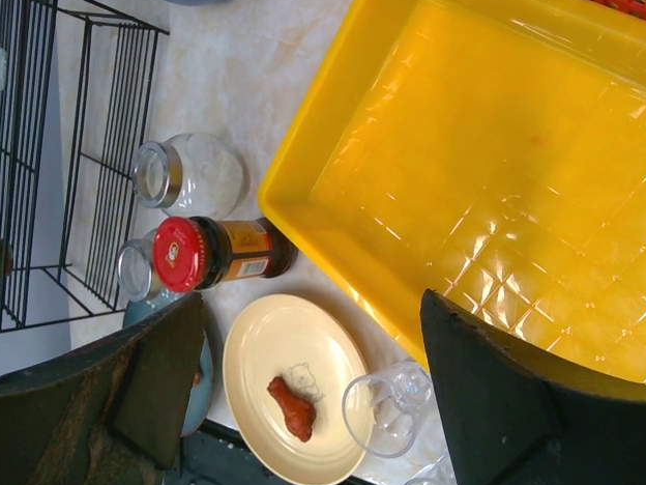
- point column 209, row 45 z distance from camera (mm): 510
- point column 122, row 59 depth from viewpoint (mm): 621
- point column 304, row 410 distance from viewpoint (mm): 415
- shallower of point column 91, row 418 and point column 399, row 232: point column 91, row 418
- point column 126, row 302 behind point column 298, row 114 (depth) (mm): 288
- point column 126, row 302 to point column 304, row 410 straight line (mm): 380
